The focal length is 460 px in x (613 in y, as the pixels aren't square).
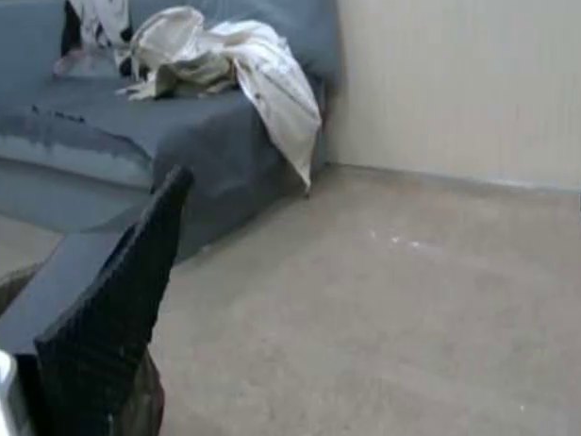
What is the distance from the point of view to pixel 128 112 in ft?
4.40

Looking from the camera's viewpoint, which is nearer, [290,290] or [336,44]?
[290,290]

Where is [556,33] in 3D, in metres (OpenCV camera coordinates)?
(0.760, -0.396, 1.224)

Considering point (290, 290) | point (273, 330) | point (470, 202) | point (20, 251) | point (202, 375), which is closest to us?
point (202, 375)

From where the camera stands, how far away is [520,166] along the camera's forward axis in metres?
1.37

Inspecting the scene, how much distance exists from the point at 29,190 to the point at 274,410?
119.6 cm

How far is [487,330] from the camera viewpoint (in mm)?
856

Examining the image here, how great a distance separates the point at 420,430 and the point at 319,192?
3.039 ft

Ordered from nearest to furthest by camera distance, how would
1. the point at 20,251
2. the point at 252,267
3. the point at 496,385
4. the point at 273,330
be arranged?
the point at 496,385
the point at 273,330
the point at 252,267
the point at 20,251

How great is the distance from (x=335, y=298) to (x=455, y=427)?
0.39 m

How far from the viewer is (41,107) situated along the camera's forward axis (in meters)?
1.46

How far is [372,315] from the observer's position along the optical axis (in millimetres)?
959

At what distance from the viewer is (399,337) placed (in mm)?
891

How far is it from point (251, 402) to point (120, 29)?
5.103 feet

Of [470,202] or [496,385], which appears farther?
[470,202]

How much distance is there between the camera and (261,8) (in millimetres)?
1559

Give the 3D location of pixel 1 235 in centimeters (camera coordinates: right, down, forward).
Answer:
(-93.5, 4.1, 164.8)

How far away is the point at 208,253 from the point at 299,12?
66.4 cm

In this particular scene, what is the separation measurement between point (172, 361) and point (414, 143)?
0.99 m

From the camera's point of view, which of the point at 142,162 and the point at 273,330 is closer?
the point at 273,330

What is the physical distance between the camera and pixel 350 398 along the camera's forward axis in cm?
78.1

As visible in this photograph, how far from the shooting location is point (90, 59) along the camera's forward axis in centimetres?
206.7

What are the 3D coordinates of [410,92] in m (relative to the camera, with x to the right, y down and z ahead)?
(0.407, -0.319, 1.524)
